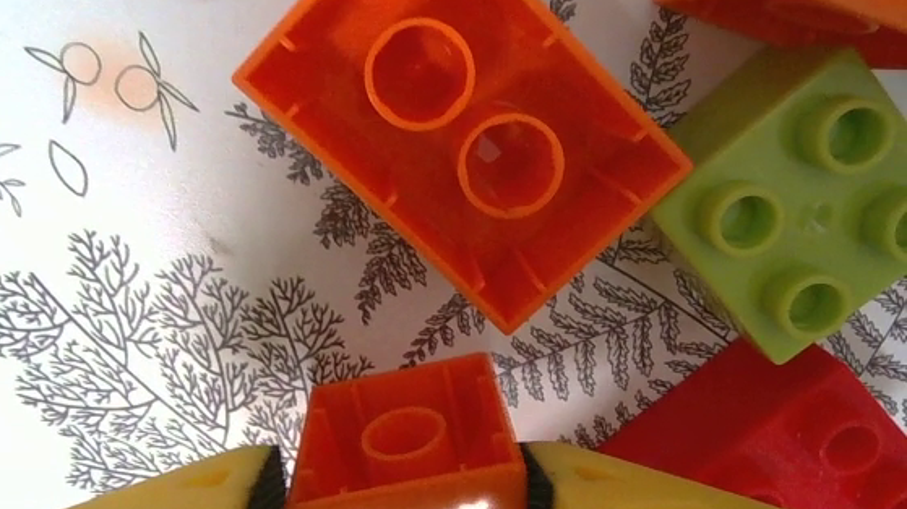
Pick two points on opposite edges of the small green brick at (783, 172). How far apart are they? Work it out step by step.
Real size ≈ 3.6 cm
Edge pixels: (717, 90), (879, 292)
Apparent size = sqrt((879 - 717)^2 + (292 - 90)^2) = 259 px
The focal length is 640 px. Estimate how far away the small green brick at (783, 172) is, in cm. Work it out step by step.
Depth = focal length * real size / apparent size = 640 * 3.6 / 259 = 8.9 cm
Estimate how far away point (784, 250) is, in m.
0.084
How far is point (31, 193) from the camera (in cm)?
10.1
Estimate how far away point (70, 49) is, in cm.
9.5
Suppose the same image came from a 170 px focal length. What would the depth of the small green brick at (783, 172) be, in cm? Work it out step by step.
Depth = focal length * real size / apparent size = 170 * 3.6 / 259 = 2.4 cm
